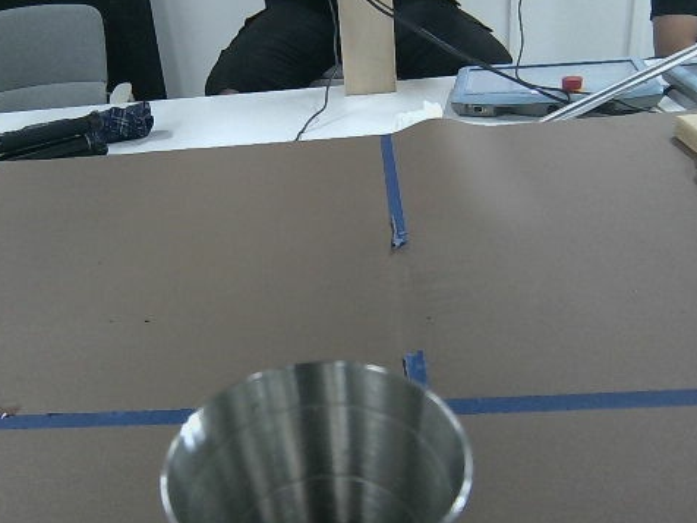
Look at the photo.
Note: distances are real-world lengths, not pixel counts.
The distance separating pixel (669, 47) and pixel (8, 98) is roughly 1918 mm.
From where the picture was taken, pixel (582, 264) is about 398 mm away.
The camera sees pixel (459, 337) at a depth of 342 mm.
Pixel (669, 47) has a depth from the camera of 1574 mm.
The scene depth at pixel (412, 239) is 444 mm.
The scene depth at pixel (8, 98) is 2141 mm.
